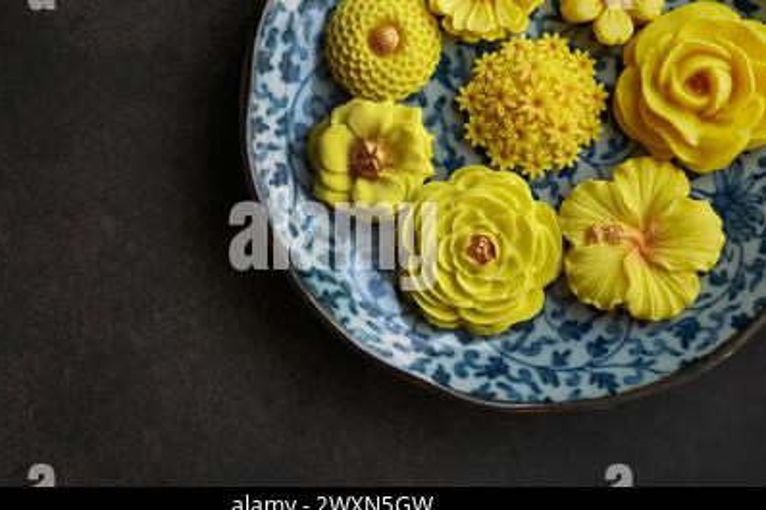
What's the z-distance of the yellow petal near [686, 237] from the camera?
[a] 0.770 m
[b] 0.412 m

b

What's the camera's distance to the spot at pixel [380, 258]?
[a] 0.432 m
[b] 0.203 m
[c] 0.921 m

a

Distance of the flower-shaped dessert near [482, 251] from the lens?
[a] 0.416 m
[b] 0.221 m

a

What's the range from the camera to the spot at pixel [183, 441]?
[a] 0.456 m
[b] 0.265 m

a

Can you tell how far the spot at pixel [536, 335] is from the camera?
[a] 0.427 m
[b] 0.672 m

a

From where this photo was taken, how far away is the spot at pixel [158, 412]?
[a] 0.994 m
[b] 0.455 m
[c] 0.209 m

b

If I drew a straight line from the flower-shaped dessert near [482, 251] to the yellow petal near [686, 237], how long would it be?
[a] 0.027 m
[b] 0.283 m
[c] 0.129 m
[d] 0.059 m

d

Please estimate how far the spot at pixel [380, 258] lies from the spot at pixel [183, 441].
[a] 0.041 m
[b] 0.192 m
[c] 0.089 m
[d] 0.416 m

c

